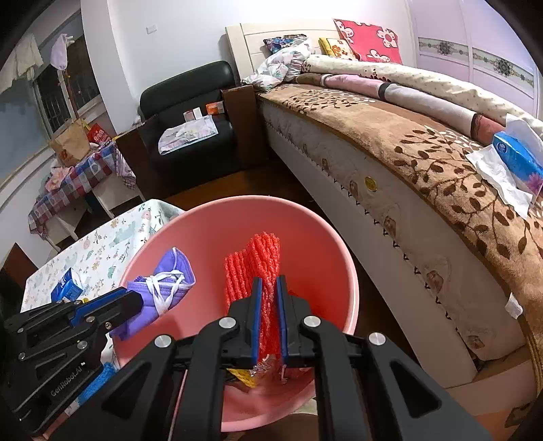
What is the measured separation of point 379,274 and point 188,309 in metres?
0.474

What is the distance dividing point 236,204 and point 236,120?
1058mm

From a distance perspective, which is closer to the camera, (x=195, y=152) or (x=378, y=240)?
(x=378, y=240)

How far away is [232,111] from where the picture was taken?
1.037 meters

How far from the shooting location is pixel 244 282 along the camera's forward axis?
0.465ft

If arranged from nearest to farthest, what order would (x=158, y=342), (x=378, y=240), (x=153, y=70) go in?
1. (x=158, y=342)
2. (x=378, y=240)
3. (x=153, y=70)

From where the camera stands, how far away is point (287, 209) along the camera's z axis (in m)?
0.204

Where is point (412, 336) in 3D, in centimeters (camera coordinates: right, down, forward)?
(35.3, 26.3, 38.1)

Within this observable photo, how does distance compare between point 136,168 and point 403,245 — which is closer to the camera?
point 403,245

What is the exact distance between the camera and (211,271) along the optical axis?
0.259 meters

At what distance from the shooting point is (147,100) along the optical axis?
1.210 metres

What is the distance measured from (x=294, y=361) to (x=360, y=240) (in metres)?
0.554

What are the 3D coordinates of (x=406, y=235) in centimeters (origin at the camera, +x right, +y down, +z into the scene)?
(26.8, 1.0, 35.0)

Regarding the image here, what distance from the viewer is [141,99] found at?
1211 mm

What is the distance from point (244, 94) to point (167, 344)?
4.050 ft

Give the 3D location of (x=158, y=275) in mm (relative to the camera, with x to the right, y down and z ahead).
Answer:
(-91, 37, 151)

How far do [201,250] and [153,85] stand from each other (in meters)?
1.800

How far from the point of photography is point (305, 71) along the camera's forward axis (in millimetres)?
961

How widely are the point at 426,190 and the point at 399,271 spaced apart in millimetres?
222

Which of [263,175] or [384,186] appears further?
[263,175]

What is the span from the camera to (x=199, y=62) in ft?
4.129

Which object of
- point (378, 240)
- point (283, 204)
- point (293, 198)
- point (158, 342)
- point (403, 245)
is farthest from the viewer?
point (293, 198)

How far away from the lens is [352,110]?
480 millimetres
